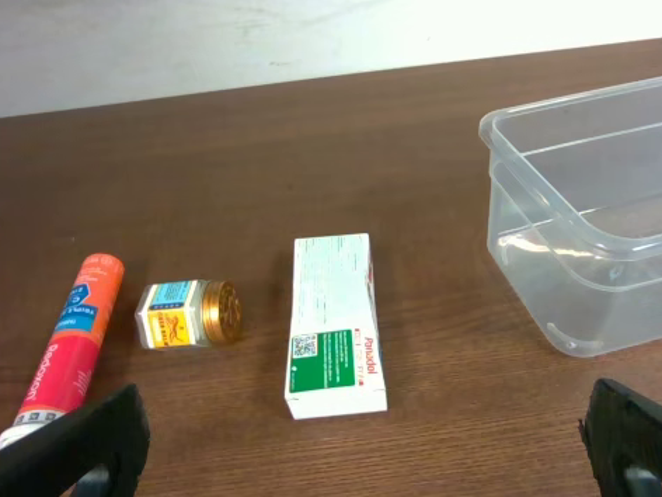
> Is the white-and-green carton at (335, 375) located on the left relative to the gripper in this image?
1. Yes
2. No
1
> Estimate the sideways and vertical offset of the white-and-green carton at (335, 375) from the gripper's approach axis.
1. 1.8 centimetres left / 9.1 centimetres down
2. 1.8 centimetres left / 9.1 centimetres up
1
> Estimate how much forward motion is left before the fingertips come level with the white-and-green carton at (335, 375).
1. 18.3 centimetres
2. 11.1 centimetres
2
